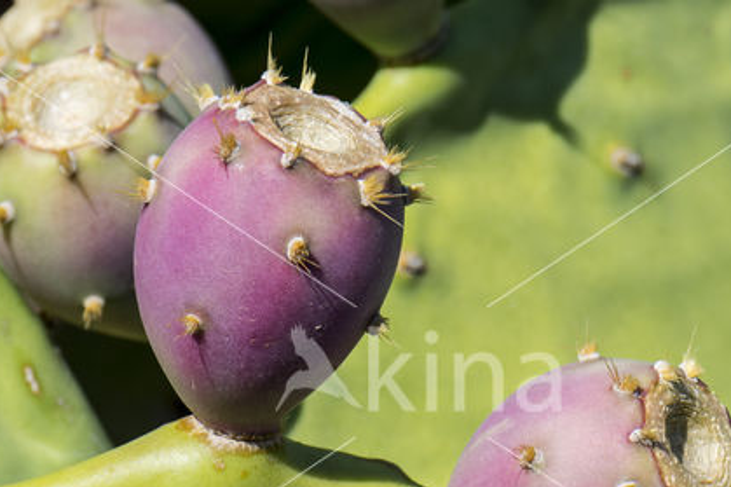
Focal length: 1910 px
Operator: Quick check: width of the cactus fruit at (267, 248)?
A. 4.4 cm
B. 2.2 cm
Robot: A
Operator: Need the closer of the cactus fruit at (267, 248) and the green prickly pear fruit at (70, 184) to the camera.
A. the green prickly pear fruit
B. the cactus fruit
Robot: B
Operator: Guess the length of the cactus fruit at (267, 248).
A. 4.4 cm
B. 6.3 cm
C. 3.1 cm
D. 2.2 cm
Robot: B
